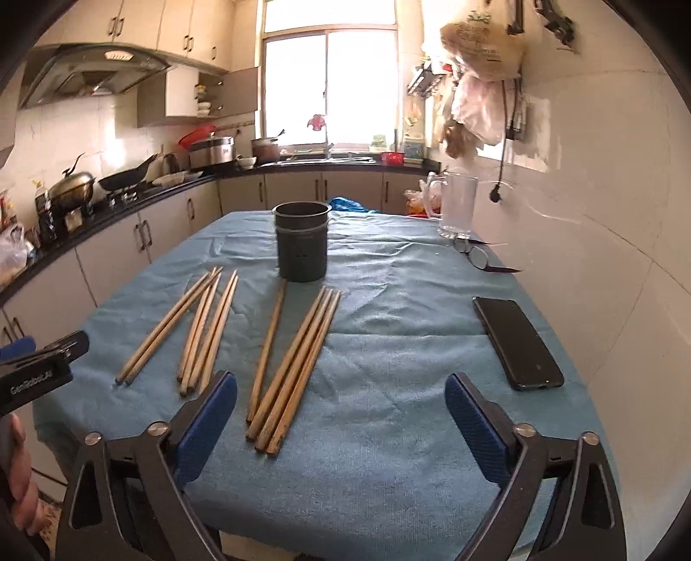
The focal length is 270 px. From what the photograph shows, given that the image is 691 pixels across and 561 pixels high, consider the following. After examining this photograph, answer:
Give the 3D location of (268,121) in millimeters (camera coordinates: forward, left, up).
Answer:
(1833, 608, 1499)

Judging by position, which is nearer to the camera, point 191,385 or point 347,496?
point 347,496

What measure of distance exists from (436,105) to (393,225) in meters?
1.20

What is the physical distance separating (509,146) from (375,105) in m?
1.58

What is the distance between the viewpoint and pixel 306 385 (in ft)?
0.74

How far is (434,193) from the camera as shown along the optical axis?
1.953 ft

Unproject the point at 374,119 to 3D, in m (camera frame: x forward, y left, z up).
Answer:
(1.753, -0.272, 1.421)

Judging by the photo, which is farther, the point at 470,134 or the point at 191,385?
the point at 470,134

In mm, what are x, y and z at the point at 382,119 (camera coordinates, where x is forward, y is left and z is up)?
(1743, -337, 1418)

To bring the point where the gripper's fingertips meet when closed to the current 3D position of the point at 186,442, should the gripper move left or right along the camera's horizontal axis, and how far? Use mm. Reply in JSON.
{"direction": "left", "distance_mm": 49}

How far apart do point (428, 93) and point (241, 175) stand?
1395 millimetres

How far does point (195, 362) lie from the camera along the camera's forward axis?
238mm

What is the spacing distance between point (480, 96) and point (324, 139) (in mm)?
1604

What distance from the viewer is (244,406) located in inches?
7.95

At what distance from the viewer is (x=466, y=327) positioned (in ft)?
0.97

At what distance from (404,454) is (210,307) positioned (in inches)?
11.32

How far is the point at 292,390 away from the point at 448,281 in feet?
0.97

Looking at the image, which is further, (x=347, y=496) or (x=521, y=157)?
(x=521, y=157)

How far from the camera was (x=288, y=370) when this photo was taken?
238mm

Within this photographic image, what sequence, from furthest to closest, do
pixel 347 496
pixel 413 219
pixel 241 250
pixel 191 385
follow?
pixel 413 219
pixel 241 250
pixel 191 385
pixel 347 496

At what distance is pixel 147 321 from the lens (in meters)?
0.29

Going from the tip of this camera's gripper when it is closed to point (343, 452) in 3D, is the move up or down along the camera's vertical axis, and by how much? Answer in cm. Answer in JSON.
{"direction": "down", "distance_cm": 7.6}

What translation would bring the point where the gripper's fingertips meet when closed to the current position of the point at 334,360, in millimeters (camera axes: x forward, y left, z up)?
(125, 7, -24)

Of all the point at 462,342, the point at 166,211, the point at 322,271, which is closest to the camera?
the point at 462,342

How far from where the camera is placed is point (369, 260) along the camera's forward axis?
452 mm

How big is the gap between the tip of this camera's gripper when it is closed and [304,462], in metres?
0.09

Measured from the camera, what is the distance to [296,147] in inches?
76.61
